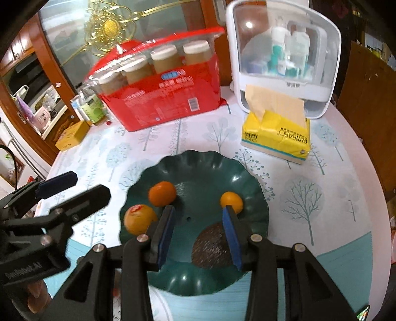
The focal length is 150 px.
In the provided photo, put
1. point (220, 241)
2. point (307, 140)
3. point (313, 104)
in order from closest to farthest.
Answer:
point (220, 241) → point (307, 140) → point (313, 104)

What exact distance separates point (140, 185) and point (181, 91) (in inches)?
8.69

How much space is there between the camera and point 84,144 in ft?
1.454

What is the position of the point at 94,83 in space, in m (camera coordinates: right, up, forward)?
(-0.241, 0.201, 0.245)

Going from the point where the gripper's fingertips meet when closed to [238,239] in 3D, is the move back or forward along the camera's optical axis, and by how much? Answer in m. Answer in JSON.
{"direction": "back", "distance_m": 0.050}

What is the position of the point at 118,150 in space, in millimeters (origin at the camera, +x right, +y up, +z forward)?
(-220, 53, 369)

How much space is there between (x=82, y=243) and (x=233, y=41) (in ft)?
1.738

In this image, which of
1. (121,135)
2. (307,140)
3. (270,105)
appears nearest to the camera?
(307,140)

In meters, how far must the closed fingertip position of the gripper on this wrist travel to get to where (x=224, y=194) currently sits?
0.097

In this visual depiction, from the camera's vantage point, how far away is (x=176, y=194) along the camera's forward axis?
0.257 m

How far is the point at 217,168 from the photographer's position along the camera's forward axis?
0.261 meters

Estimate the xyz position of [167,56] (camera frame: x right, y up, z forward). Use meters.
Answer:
(-0.063, 0.227, 0.235)

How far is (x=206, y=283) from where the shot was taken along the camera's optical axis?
16.2 cm

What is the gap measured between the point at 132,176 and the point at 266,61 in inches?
17.34

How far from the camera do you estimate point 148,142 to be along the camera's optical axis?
0.360m

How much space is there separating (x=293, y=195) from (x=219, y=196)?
0.130m

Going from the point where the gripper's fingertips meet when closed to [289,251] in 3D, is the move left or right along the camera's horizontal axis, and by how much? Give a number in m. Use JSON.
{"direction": "right", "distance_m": 0.051}

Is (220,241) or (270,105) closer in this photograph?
(220,241)

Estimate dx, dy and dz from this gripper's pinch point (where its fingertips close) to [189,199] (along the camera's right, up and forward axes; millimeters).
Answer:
(-17, -14, 119)

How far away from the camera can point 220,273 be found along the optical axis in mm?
170

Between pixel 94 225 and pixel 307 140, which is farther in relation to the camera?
pixel 94 225

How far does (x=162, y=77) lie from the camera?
26.9cm

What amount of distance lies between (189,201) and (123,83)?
0.291m

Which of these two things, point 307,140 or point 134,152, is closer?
point 307,140

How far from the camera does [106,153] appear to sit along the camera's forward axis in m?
0.375

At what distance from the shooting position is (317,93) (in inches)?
8.82

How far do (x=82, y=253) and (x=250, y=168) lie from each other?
15.95 inches
